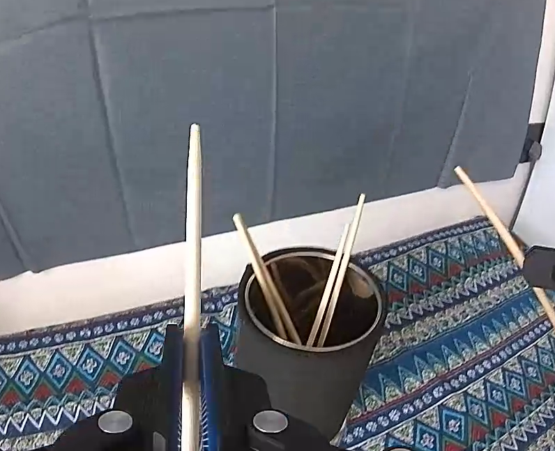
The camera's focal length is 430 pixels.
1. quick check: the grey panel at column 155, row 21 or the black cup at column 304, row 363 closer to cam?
the black cup
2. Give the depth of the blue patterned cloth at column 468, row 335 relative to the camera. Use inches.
19.4 in
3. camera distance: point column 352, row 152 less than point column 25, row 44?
no
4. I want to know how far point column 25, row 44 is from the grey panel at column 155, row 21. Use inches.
5.5 in
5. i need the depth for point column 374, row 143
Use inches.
24.9 in
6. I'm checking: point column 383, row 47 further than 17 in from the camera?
yes
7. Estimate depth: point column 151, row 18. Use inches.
16.0 in
